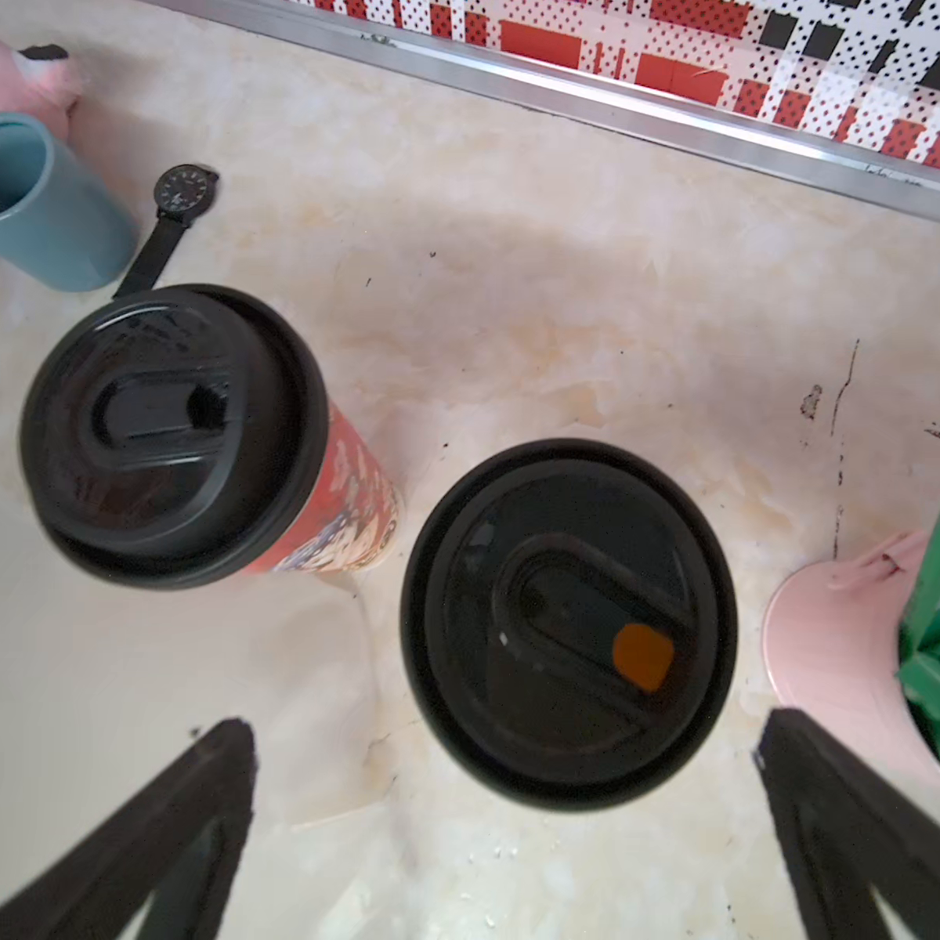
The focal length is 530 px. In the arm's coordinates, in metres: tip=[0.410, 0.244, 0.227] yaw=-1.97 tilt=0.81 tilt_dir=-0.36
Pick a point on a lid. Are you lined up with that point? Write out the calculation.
Lid: at (569, 628)
Going straight down, the gripper lands at: (512, 739)
Offset right in the picture ≈ 0.014 m
Offset up in the picture ≈ 0.023 m
Picture right, in the arm's axes = (cos(yaw), sin(yaw)) = (cos(-1.97), sin(-1.97)) = (-0.389, -0.921)
Picture up, in the arm's axes = (-sin(yaw), cos(yaw)) = (0.921, -0.389)
Move = offset right × picture right + offset up × picture up = 0.014 × (-0.389, -0.921) + 0.023 × (0.921, -0.389) = (0.016, -0.022) m
Target = tip + move = (0.410, 0.244) + (0.016, -0.022) = (0.426, 0.222) m
Length of the move = √(0.016² + (-0.022)²) = 0.027 m
Lined up (within 0.02 m)? 0.027 ≥ 0.02, so no
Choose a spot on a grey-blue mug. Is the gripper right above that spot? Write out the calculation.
Grey-blue mug: at (41, 213)
Going straight down, the gripper lands at: (512, 739)
Offset right in the picture ≈ -0.287 m
Offset up in the picture ≈ 0.250 m
Picture right, in the arm's axes = (cos(yaw), sin(yaw)) = (cos(-1.97), sin(-1.97)) = (-0.389, -0.921)
Picture up, in the arm's axes = (-sin(yaw), cos(yaw)) = (0.921, -0.389)
Move = offset right × picture right + offset up × picture up = -0.287 × (-0.389, -0.921) + 0.250 × (0.921, -0.389) = (0.342, 0.167) m
Target = tip + move = (0.410, 0.244) + (0.342, 0.167) = (0.752, 0.411) m
Length of the move = √(0.342² + 0.167²) = 0.381 m
Lined up (within 0.02 m)? 0.381 ≥ 0.02, so no
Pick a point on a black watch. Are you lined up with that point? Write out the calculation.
Black watch: at (188, 184)
Going straight down, the gripper lands at: (512, 739)
Offset right in the picture ≈ -0.244 m
Offset up in the picture ≈ 0.324 m
Picture right, in the arm's axes = (cos(yaw), sin(yaw)) = (cos(-1.97), sin(-1.97)) = (-0.389, -0.921)
Picture up, in the arm's axes = (-sin(yaw), cos(yaw)) = (0.921, -0.389)
Move = offset right × picture right + offset up × picture up = -0.244 × (-0.389, -0.921) + 0.324 × (0.921, -0.389) = (0.393, 0.099) m
Target = tip + move = (0.410, 0.244) + (0.393, 0.099) = (0.803, 0.343) m
Length of the move = √(0.393² + 0.099²) = 0.405 m
Lined up (within 0.02 m)? 0.405 ≥ 0.02, so no
